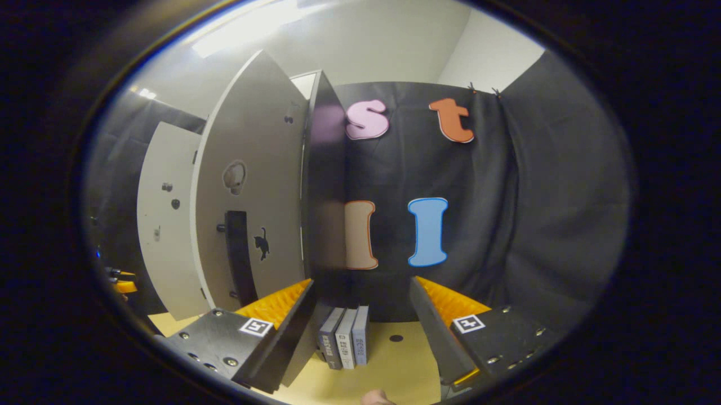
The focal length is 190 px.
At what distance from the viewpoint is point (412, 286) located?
139 mm

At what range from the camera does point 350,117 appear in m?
0.683

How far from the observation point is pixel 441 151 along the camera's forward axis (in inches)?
25.07

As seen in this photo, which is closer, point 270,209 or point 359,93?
point 270,209

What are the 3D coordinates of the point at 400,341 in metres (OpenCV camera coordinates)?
(0.165, 0.658, 0.557)

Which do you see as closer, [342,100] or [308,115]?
[308,115]

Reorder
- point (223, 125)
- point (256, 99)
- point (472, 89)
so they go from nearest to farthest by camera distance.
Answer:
point (223, 125) → point (256, 99) → point (472, 89)

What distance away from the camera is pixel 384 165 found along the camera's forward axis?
0.667 m

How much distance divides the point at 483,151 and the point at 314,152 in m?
0.676

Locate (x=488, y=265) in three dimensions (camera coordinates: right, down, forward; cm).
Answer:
(55.9, 29.6, 61.9)

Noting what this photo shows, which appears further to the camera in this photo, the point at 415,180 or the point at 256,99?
the point at 415,180

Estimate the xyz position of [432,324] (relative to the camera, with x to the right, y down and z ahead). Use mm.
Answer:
(42, 80, 80)

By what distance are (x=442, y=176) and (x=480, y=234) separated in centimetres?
31.5

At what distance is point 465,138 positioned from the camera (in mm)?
621

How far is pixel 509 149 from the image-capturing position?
58.2cm

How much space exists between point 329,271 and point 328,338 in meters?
0.223

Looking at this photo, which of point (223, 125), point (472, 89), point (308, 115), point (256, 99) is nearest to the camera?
point (223, 125)

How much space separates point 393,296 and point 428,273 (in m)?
0.191

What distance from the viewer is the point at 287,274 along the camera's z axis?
302mm

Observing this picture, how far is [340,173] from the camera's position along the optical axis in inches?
24.33

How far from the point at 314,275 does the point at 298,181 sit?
0.792 feet

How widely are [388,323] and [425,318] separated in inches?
32.97

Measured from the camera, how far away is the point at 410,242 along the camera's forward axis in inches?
26.06
